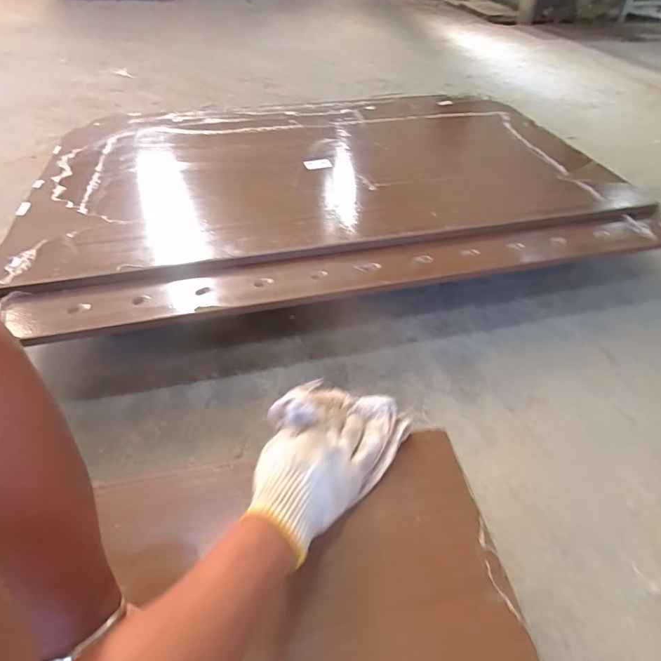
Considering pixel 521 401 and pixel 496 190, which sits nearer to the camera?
pixel 521 401

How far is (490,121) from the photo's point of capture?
1.158m

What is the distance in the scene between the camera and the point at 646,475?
607 mm

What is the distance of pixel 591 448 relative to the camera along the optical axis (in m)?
0.634

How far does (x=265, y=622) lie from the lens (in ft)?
1.252

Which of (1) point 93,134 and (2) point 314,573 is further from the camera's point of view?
(1) point 93,134

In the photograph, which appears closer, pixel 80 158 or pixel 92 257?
pixel 92 257

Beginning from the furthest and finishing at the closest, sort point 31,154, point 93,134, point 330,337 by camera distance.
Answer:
point 31,154 → point 93,134 → point 330,337

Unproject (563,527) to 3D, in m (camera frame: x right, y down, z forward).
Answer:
(0.323, 0.271, 0.559)

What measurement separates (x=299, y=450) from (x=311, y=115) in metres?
1.062

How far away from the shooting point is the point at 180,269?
2.365 feet

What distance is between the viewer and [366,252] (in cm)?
75.2

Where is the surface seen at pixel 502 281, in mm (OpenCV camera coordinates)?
(390, -112, 897)

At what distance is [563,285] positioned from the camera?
89.0cm

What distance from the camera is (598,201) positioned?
2.789 ft

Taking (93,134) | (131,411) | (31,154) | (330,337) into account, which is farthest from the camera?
(31,154)

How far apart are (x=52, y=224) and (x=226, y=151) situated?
1.439ft

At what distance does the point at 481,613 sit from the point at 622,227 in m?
0.809

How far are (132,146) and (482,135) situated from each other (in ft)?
3.042

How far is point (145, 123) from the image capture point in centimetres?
110.7

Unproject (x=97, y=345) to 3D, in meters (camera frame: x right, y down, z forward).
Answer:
(-0.439, 0.027, 0.771)

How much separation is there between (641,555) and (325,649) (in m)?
0.452

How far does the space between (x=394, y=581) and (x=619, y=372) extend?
0.599 m
